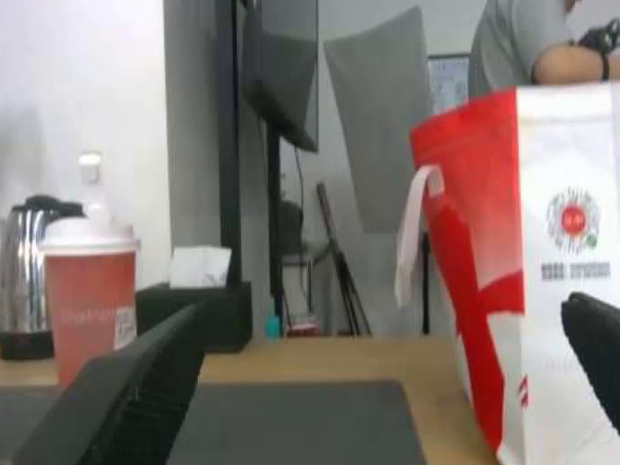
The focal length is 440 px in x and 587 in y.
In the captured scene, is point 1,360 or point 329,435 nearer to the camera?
point 329,435

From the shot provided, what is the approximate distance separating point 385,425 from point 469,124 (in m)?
0.29

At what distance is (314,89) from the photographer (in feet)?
5.95

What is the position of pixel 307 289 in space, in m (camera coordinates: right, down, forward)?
(-0.006, 0.213, 2.146)

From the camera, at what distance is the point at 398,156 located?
6.264 feet

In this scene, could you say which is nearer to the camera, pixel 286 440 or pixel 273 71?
pixel 286 440

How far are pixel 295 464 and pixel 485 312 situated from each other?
229 mm

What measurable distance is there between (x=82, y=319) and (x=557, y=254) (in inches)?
17.45

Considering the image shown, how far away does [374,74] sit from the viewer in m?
1.85

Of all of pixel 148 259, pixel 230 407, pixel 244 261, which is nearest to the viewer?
pixel 230 407

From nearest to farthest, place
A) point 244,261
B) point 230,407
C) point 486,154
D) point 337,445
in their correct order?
point 486,154
point 337,445
point 230,407
point 244,261

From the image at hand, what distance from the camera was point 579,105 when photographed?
15.37 inches

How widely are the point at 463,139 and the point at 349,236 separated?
9.555ft

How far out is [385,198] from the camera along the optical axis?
205.4 cm

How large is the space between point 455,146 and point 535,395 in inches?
7.81

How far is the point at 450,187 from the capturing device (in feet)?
1.48

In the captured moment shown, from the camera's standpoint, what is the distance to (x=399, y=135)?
186.4cm

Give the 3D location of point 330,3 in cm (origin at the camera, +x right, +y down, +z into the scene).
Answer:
(15.4, -123.4, 321.3)

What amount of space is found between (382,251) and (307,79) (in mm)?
1906

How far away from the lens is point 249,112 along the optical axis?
57.53 inches

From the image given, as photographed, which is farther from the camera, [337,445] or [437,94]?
[437,94]

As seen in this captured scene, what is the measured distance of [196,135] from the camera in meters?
1.13

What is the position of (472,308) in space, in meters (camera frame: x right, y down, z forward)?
(0.166, 0.058, 0.432)
